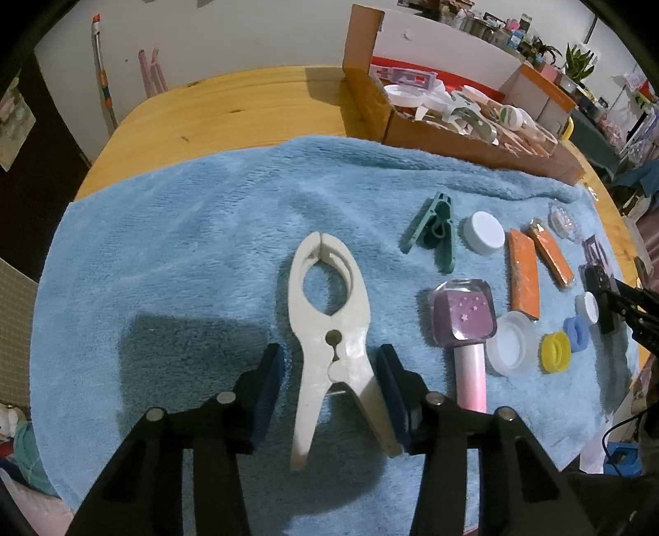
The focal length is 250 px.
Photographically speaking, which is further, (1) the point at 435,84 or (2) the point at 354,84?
(2) the point at 354,84

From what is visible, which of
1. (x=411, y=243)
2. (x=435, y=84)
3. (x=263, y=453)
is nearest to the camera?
(x=263, y=453)

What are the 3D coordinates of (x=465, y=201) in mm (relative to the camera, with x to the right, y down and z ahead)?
(105, -65, 169)

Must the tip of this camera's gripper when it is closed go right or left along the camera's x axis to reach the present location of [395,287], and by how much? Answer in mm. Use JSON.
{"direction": "right", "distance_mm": 37}

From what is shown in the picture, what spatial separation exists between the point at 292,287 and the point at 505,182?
0.207 metres

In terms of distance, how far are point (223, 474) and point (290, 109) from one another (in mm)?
279

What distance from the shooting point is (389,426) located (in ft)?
0.306

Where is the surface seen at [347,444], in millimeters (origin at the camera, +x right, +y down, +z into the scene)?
(8, 77, 105)

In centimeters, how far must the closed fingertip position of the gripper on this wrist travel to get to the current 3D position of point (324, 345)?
2.7

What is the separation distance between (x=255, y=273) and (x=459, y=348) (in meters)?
0.116

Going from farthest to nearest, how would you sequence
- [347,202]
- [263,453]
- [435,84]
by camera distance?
[435,84]
[347,202]
[263,453]

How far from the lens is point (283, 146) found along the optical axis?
15.7 cm

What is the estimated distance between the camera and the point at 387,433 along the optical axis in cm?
9.2

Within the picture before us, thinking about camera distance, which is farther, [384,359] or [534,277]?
[534,277]

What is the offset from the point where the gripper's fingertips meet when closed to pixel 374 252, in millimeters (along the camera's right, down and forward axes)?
(26, -54, 12)

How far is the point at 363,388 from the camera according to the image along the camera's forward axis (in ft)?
0.329

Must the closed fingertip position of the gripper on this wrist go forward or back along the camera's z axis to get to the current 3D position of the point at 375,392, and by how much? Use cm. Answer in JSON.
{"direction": "back", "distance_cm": 3.1}

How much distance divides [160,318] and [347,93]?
287 millimetres

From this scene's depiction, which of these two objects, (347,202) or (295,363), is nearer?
(295,363)

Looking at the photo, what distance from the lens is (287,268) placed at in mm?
137

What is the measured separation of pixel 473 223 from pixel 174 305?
19.1 cm

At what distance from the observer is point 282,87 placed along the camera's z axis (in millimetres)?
231

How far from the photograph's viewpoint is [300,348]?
12.2 centimetres

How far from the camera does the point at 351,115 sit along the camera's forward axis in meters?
0.209

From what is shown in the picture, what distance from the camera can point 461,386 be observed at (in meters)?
0.111

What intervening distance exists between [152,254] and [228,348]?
8.5cm

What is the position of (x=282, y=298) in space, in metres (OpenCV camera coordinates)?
(-0.025, 0.007, 0.130)
